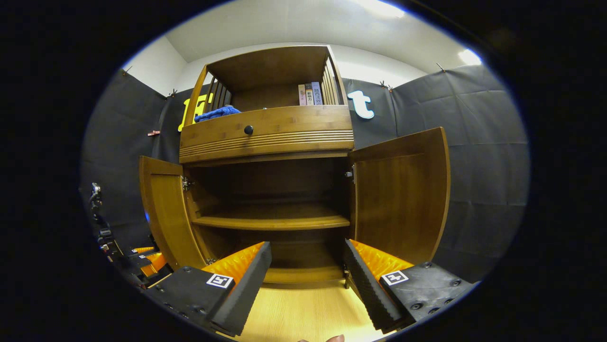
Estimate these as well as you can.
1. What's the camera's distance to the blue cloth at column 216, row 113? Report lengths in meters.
0.420m.
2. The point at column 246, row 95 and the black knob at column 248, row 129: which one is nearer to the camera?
The black knob at column 248, row 129.
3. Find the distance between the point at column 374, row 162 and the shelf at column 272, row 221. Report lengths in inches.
14.2in.
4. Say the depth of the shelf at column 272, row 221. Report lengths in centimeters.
46.2cm.
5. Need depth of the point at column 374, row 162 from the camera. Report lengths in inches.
11.2in.
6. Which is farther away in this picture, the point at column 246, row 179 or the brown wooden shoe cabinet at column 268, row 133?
The point at column 246, row 179.
